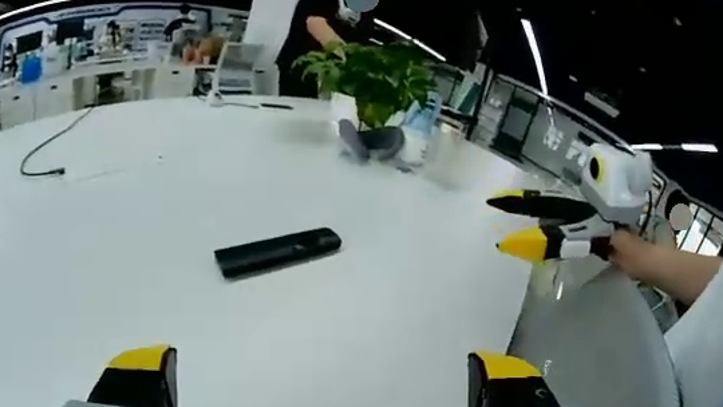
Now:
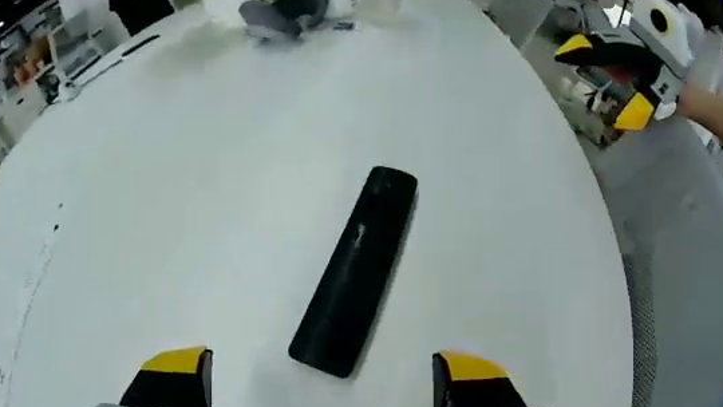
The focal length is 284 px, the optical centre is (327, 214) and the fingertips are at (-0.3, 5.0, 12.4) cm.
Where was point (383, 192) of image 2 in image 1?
[322, 244]
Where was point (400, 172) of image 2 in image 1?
[337, 235]
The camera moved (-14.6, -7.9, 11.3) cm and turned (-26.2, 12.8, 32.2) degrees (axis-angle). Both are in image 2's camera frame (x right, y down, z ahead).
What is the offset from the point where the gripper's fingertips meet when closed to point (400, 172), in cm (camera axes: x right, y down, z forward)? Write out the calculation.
Match in image 1: (337, 235)
Lens distortion: small
Corrected for the turn = (337, 235) rotated by (26.2, -12.8, -32.2) degrees = (246, 115)
Parallax in x = 246 - 400 = -154 px
Pixels from centre = 246 - 327 = -81 px
Depth = (focal length * move right - pixels from centre * move ahead) / parallax = (284 * (-14.6) - (-81) * 11.3) / (-154) = (-4146.4 - (-915.3)) / (-154) = -3231.1 / (-154) = 21.0 cm
Right of the camera ~ 5.6 cm
Down from the camera ~ -3.3 cm
From the fingertips = (right, down, depth) - fingertips = (5.6, -3.3, 21.0) - (-0.3, 5.0, 12.4) = (5.9, -8.3, 8.6) cm
Would closing now pinch that exact spot? no
